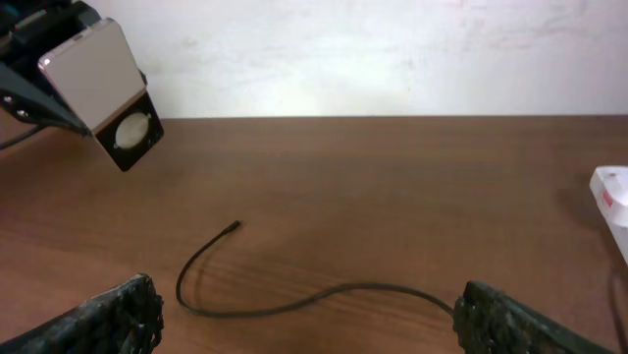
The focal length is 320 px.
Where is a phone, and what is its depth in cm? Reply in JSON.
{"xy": [88, 68], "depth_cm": 26.3}
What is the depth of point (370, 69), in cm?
58.4
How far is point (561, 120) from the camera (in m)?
0.507
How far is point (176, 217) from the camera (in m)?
0.467
